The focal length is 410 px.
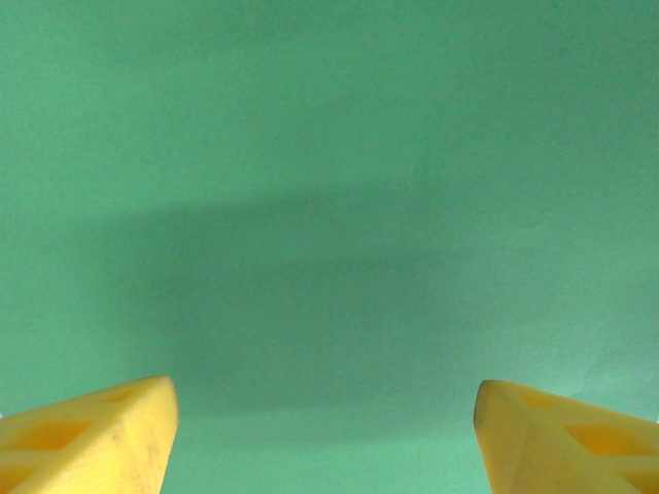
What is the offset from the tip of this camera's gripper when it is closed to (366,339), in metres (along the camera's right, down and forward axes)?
(0.011, -0.010, 0.016)

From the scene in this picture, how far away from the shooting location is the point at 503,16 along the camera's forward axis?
3.04 inches

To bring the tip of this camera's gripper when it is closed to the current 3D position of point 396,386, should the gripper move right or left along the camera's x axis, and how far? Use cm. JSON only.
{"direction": "right", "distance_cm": 2.1}

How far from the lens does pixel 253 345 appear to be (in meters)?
0.111

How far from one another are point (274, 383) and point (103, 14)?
97 millimetres

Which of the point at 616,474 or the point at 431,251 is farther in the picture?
the point at 431,251

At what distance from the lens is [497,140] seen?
0.087 meters

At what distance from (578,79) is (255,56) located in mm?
66

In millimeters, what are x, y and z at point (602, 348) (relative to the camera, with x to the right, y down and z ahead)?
(78, 27, 111)

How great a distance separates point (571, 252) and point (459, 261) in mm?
28

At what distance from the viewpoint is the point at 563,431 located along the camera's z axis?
0.068m

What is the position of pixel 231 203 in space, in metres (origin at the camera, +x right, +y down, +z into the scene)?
(-0.021, -0.011, 0.093)

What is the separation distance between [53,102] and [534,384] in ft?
0.464

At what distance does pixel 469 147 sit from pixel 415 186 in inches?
0.55

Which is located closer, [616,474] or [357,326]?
[616,474]

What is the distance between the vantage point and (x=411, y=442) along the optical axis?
127 millimetres

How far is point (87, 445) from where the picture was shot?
0.063m

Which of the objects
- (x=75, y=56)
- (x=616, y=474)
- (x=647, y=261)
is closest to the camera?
(x=616, y=474)

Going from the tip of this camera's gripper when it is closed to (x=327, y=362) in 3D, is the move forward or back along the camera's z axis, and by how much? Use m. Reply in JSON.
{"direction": "forward", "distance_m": 0.019}

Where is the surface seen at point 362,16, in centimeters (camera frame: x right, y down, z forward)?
(0.8, -4.5, 7.7)

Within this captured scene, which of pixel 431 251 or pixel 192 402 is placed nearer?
pixel 431 251

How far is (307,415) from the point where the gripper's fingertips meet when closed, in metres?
0.033

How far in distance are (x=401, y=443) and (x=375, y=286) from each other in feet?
0.191

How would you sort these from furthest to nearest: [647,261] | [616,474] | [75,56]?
1. [647,261]
2. [75,56]
3. [616,474]

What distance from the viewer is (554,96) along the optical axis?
3.28 inches

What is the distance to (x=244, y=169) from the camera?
9.0 cm

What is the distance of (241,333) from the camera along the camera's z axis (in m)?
0.109
